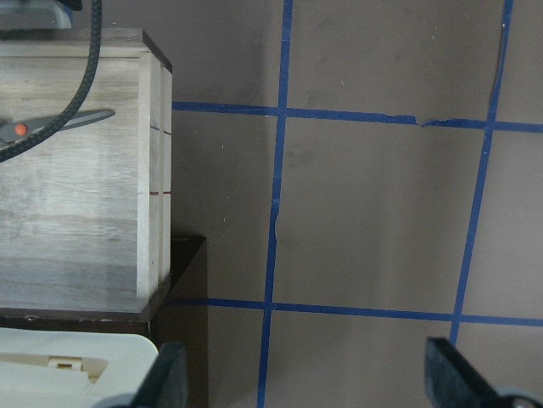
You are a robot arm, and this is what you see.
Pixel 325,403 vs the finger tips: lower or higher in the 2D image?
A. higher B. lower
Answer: B
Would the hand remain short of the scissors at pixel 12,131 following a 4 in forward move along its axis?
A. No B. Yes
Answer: B
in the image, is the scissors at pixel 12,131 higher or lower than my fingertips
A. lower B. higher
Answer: B
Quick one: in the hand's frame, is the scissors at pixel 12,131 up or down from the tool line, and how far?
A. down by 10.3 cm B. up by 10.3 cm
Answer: B
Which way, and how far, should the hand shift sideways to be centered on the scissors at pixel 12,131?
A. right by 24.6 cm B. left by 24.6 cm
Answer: B
